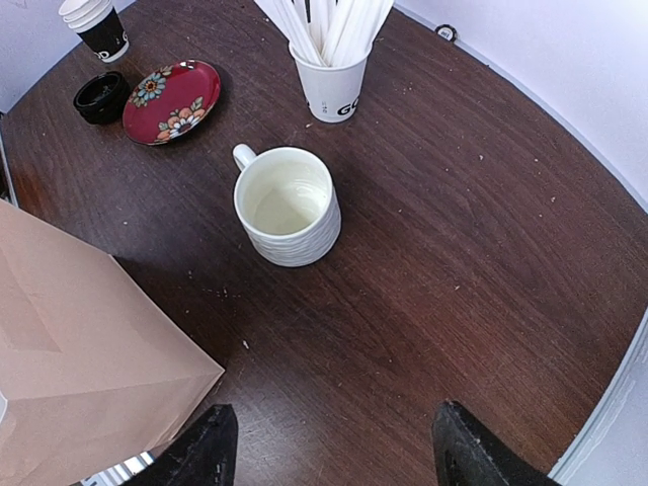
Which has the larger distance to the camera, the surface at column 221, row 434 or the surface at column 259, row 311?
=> the surface at column 259, row 311
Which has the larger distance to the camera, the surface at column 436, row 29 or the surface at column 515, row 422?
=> the surface at column 436, row 29
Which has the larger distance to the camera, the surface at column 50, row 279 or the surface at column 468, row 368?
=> the surface at column 468, row 368
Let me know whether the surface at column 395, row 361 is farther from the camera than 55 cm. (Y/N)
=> N
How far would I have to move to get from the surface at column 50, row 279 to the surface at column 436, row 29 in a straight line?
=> 62.1 cm
